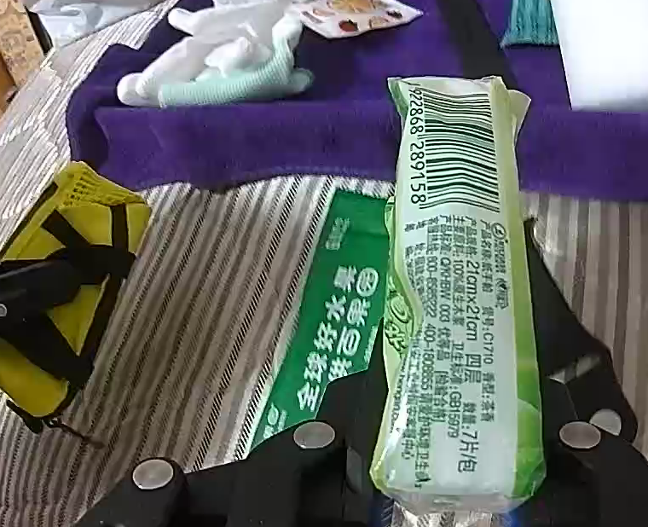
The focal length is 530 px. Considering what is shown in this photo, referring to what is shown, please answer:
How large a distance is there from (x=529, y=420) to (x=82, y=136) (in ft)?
0.944

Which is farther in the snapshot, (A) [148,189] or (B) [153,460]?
(A) [148,189]

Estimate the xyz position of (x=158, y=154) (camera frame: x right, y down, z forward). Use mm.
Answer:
(-89, -54, 263)

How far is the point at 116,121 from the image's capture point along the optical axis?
26.8 cm

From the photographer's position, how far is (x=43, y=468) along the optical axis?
0.717ft

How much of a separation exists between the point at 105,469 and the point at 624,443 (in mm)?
208

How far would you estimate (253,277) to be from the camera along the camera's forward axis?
0.225 m

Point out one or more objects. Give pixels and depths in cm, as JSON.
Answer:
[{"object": "white sponge", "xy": [622, 39], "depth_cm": 16.1}, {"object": "green tissue pack", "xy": [460, 293], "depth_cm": 7.8}]

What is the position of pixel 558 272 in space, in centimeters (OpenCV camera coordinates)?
(8.4, 0.4, 17.5)

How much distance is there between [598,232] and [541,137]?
4.2 cm

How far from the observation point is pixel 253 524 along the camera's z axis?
2.60 inches

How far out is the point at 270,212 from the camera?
239 millimetres

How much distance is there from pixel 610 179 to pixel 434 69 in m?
0.110

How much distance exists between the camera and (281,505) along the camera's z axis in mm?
70

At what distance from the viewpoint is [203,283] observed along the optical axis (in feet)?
0.770

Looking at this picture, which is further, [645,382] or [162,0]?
[162,0]

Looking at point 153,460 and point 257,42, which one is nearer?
point 153,460

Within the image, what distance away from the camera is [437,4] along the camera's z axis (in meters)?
0.268
